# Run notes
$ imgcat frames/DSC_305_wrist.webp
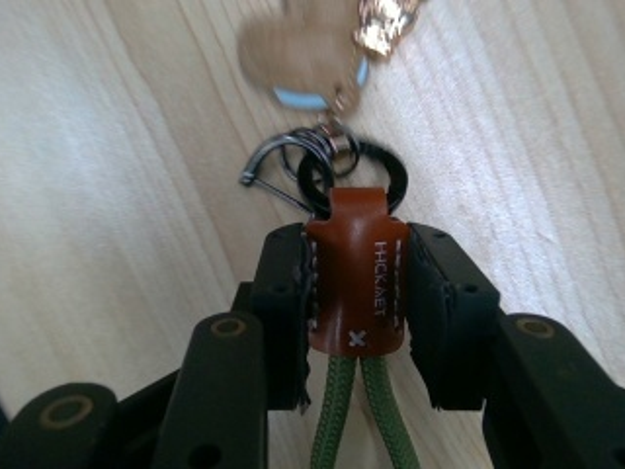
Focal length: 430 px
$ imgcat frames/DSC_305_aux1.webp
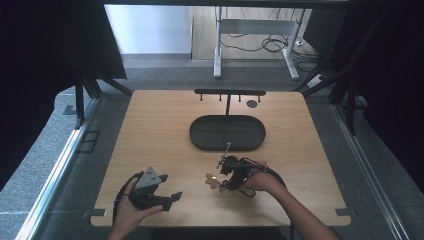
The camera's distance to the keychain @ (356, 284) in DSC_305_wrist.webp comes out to 8.6 centimeters.
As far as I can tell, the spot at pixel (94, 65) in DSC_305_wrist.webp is 12.0 centimeters from the camera.
